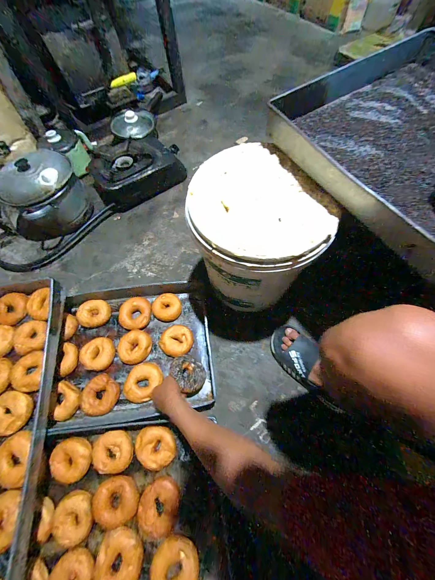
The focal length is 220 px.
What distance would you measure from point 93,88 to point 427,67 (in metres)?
1.313

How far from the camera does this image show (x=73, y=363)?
64.6 centimetres

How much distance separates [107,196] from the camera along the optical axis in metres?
0.874

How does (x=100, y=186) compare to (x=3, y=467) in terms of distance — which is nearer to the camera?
(x=3, y=467)

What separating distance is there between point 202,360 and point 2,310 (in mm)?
617

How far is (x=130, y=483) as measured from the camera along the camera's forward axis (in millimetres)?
545

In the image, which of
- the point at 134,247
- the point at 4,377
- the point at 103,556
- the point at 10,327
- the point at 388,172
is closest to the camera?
the point at 388,172

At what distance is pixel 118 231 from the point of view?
2.774ft

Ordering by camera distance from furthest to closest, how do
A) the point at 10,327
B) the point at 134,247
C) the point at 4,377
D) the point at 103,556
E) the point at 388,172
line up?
the point at 134,247
the point at 10,327
the point at 4,377
the point at 103,556
the point at 388,172

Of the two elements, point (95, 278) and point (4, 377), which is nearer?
point (4, 377)

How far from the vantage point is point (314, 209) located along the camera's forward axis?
427 millimetres

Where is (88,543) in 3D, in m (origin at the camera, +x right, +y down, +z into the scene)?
(-0.297, 0.584, 0.504)

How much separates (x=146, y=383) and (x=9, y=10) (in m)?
1.454

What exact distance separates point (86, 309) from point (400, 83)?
1012 mm

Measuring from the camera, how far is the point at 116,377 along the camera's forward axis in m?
0.640

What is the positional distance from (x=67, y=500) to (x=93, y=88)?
5.260 ft

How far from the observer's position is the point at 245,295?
687mm

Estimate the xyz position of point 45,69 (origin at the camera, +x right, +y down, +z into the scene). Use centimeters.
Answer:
(-77.2, -99.2, 98.0)

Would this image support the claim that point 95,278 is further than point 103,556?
Yes

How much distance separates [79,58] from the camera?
38.53 inches

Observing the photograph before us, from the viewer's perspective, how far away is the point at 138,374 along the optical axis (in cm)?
63.3

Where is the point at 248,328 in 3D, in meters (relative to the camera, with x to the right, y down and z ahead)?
(0.097, 0.119, 0.684)

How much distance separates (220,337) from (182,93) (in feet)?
4.717
